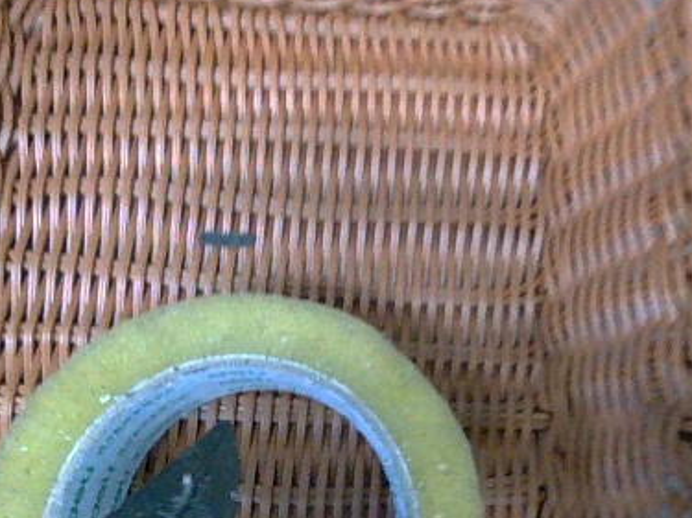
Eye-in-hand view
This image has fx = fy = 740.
1. How do the spot at pixel 685,459 and the spot at pixel 213,493 compare, which is closer to the camera? Use a full sentence.
Of the spot at pixel 685,459 and the spot at pixel 213,493, the one in front from the camera's view is the spot at pixel 213,493.
2. Of the spot at pixel 296,192 and the spot at pixel 425,485, which one is farther from the camera? Use a full sentence.
Depth comparison of the spot at pixel 425,485 and the spot at pixel 296,192: the farther is the spot at pixel 296,192.
3. How far is the spot at pixel 497,410 from the spot at pixel 213,493? Use a full sentence.
The distance separating the spot at pixel 497,410 and the spot at pixel 213,493 is roughly 13.4 centimeters.
4. Is the camera closer to the spot at pixel 497,410 than to the spot at pixel 336,11? (yes/no)
Yes
5. What's the camera's distance to the spot at pixel 93,306? Use a full sentence.
In camera coordinates, the spot at pixel 93,306 has a depth of 22.3 centimeters.
6. What's the 3D distance the spot at pixel 336,11 to the spot at pixel 685,459? Use a full sentence.
From the spot at pixel 336,11 to the spot at pixel 685,459 it is 17.9 centimeters.
